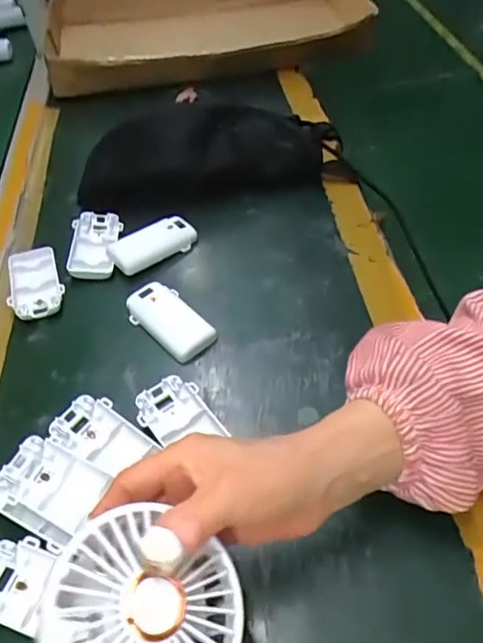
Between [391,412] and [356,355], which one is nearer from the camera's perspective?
[391,412]

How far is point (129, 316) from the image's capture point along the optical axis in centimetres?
48.6

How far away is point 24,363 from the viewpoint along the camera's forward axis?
0.460 m

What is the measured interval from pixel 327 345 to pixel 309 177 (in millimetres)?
251

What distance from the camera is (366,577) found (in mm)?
325

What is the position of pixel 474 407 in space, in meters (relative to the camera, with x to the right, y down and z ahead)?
(0.138, 0.051, 0.300)

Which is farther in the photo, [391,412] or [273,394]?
[273,394]

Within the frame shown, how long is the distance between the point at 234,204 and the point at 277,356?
0.727 ft

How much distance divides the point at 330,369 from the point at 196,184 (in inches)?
11.25

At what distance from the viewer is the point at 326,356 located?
441 millimetres

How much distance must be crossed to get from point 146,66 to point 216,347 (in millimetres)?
531

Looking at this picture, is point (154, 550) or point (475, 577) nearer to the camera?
point (154, 550)

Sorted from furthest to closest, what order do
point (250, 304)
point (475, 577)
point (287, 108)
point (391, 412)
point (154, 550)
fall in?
point (287, 108)
point (250, 304)
point (475, 577)
point (391, 412)
point (154, 550)

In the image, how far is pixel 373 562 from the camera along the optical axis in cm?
33.2

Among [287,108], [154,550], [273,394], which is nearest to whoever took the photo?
[154,550]

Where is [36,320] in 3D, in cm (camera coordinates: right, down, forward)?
(-19.6, -0.1, 48.6)

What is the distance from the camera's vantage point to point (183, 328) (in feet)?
1.526

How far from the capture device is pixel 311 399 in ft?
1.361

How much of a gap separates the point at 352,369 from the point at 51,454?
9.10 inches

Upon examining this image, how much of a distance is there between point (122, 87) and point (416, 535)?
2.463 ft

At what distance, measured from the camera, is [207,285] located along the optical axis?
0.500 meters

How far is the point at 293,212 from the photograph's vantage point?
0.569m

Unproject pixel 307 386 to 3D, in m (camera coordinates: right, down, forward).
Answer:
(0.056, 0.055, 0.425)
